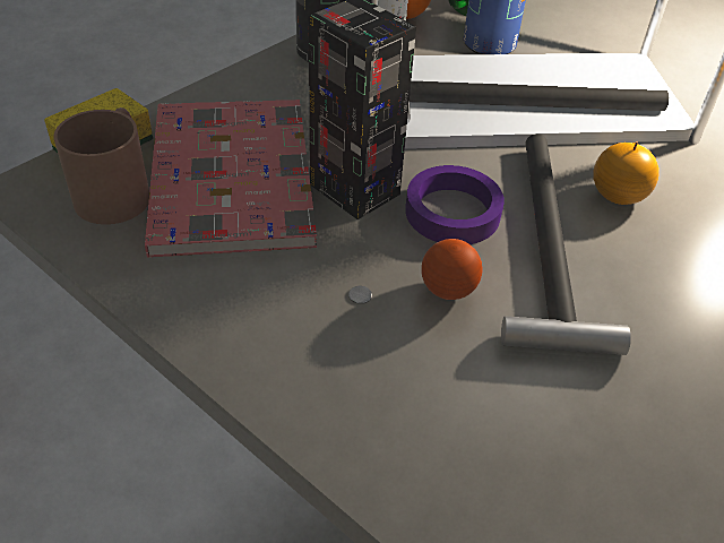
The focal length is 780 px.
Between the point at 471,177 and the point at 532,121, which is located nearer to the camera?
the point at 471,177

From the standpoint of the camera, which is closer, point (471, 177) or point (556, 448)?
point (556, 448)

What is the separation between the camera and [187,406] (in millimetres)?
1364

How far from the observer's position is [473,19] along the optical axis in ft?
3.38

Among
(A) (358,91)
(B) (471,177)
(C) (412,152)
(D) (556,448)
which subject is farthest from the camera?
(C) (412,152)

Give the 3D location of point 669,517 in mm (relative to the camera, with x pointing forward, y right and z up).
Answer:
(586, 233, -187)

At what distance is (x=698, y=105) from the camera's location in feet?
3.26

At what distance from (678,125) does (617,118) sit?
0.242 feet

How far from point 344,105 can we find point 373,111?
1.12 inches

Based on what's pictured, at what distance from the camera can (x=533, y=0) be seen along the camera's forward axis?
1.18m

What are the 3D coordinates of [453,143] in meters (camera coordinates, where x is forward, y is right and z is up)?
(0.901, 0.105, 0.148)

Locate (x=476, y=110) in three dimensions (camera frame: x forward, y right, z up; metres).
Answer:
(0.933, 0.138, 0.193)

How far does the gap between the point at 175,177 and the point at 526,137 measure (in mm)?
399

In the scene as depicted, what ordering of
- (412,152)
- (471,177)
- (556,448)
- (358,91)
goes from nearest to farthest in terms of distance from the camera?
(556,448), (358,91), (471,177), (412,152)

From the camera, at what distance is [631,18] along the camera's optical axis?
1.15 meters

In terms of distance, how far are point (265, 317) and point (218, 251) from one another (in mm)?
97

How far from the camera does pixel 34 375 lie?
4.590 ft

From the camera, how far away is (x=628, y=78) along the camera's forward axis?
1000 mm

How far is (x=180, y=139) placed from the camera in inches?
34.11

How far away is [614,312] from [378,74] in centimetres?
31.3

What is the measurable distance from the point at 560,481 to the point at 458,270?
20.0 cm

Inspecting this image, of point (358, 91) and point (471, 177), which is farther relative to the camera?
point (471, 177)

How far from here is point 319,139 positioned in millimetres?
789
